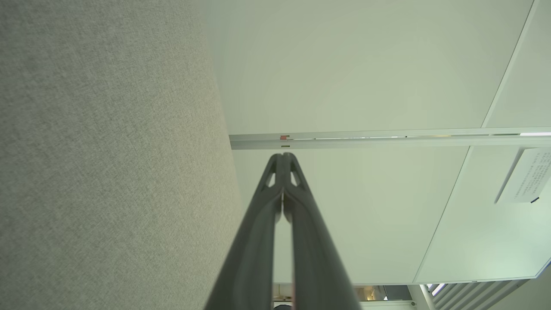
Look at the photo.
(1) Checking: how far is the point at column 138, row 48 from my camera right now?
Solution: 0.203 m.
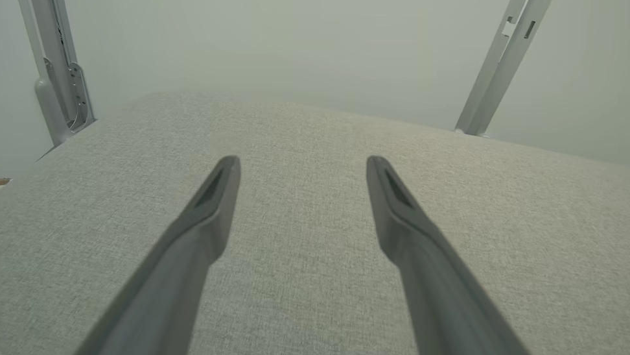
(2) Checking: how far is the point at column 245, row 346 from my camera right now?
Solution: 0.190 m.
